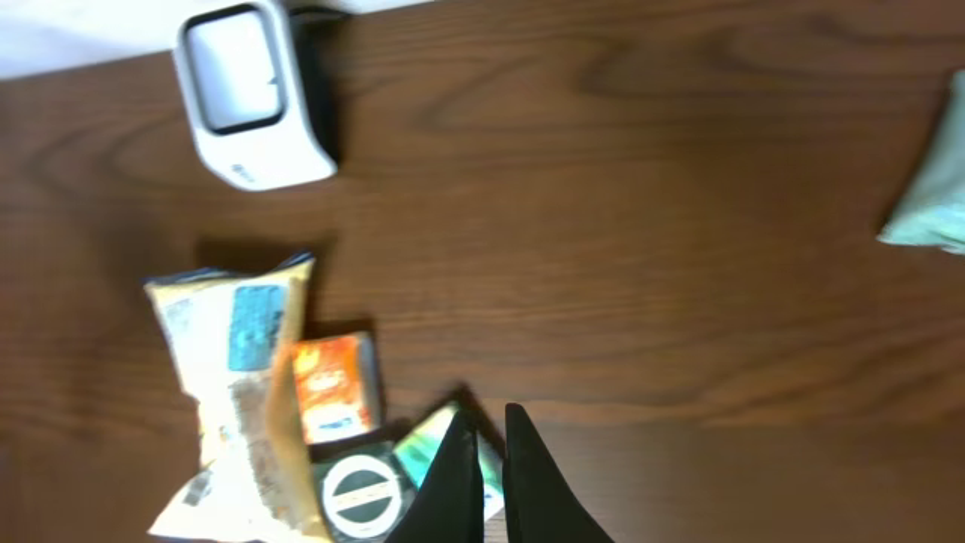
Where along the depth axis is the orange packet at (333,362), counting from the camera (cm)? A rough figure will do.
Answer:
35 cm
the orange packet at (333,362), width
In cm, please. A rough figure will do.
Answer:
6 cm
